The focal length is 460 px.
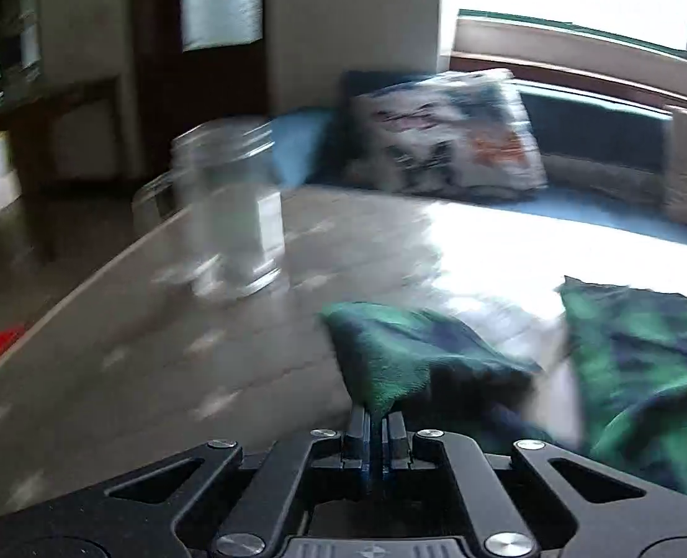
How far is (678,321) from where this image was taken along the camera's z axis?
0.357 m

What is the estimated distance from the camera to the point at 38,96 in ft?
6.355

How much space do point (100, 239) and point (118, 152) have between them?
2.009ft

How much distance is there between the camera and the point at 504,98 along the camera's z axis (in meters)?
1.545

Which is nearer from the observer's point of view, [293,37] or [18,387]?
[18,387]

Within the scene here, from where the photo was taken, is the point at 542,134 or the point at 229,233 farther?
the point at 542,134

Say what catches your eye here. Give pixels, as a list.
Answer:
- clear jar [236, 213]

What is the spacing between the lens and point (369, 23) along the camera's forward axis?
5.958ft

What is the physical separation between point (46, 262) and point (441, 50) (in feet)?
7.161

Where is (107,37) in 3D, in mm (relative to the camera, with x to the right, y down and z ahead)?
(-1375, -1391, 2135)

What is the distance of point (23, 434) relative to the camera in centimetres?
26.0

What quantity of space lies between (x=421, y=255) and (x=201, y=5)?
2.567 m

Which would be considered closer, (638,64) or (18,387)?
(18,387)

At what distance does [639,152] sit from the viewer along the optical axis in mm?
1567

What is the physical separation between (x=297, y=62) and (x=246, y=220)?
1858mm

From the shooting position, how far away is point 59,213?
2555 millimetres

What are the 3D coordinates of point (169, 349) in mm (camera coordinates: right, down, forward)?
(-139, 55, 347)

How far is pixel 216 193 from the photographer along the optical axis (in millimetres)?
378
